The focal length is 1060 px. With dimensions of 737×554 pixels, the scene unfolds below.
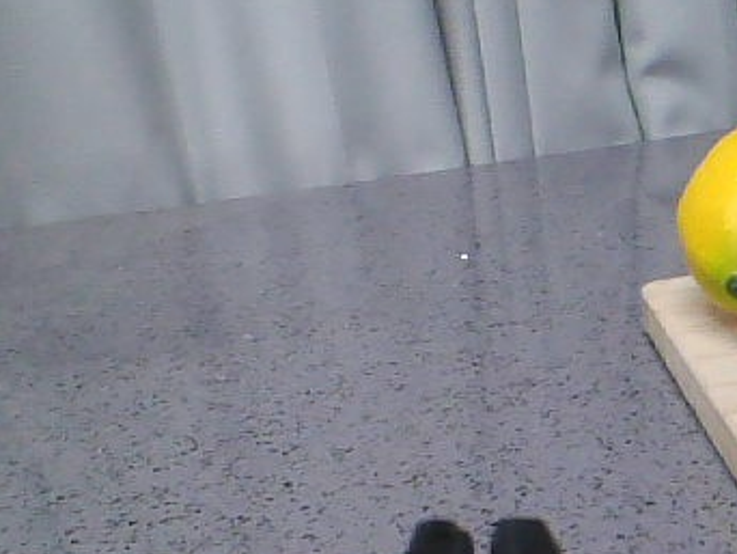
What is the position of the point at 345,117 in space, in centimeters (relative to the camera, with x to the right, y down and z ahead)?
(-1.5, -10.8, 72.6)

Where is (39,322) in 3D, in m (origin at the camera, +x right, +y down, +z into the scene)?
(-0.163, 0.023, 0.555)

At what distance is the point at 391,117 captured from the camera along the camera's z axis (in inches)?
28.60

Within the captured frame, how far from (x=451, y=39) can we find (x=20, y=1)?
27.3cm

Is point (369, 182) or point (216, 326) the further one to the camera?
point (369, 182)

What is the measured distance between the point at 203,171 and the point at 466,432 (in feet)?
1.423

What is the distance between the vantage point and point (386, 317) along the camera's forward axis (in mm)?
483

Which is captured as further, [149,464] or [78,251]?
[78,251]

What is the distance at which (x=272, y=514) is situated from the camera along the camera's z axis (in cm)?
33.8

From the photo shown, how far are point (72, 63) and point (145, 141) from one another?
0.066 m

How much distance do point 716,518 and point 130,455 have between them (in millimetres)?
210

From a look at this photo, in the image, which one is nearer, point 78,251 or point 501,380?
point 501,380

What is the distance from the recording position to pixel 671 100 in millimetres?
718

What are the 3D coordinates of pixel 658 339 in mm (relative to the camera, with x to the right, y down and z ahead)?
(108, 23, 389)

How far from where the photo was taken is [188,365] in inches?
18.48

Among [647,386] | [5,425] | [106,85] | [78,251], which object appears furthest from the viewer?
[106,85]

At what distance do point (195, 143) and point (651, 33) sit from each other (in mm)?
320

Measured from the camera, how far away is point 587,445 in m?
0.343

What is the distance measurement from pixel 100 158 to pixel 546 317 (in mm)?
397

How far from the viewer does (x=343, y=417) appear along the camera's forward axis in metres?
0.393

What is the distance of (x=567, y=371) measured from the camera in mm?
397

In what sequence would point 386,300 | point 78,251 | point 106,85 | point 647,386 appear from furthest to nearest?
point 106,85
point 78,251
point 386,300
point 647,386

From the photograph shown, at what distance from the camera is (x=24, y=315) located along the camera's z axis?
22.46 inches
